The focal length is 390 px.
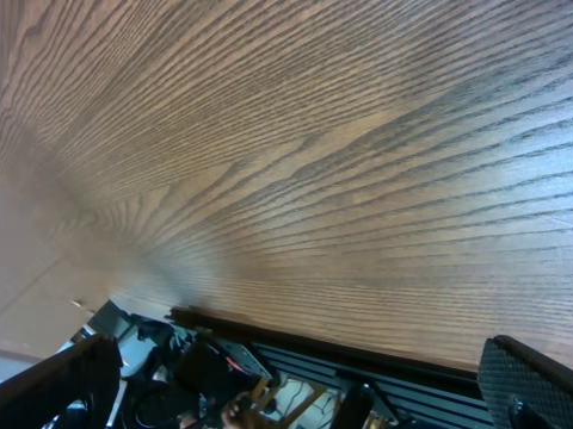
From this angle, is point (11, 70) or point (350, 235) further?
point (11, 70)

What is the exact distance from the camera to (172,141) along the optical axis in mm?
292

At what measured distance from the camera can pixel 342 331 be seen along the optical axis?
13.61 inches

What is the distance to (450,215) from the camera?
0.615 feet

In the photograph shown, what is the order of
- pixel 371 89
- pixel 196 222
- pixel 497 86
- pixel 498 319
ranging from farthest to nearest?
pixel 196 222 > pixel 498 319 > pixel 371 89 > pixel 497 86

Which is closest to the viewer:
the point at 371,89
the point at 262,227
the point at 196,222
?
the point at 371,89

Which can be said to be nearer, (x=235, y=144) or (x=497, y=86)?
(x=497, y=86)

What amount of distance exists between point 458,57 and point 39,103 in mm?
399

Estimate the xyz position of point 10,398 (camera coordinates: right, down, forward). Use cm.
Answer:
(-4.4, 2.9, 6.3)

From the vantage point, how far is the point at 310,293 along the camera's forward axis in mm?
329

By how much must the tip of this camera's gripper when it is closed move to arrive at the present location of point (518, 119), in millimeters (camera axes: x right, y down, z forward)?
(83, -70, 45)

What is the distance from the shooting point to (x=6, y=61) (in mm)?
368

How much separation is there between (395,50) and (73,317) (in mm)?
980

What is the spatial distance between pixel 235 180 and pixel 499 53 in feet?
0.616

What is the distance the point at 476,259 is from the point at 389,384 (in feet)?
0.558

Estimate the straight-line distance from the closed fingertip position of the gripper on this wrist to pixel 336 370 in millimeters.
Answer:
294

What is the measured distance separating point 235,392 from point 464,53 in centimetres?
50.1

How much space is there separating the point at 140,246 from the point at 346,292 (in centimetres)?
32.8

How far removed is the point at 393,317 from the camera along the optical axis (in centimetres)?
28.0

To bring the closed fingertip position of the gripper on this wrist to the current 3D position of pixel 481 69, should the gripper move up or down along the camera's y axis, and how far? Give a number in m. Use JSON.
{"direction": "up", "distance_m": 0.087}

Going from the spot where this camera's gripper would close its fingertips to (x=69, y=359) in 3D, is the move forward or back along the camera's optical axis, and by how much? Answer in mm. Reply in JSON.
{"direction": "back", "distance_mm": 17}

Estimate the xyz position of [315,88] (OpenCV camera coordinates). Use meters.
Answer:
(0.014, -0.060, 0.185)

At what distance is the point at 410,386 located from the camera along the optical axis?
0.300 m

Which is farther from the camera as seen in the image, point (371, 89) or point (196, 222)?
point (196, 222)

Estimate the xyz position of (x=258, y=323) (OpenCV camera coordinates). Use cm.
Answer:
(-3.2, 12.8, 45.7)

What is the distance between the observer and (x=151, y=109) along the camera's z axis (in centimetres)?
27.9

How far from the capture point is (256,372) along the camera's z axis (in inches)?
19.75
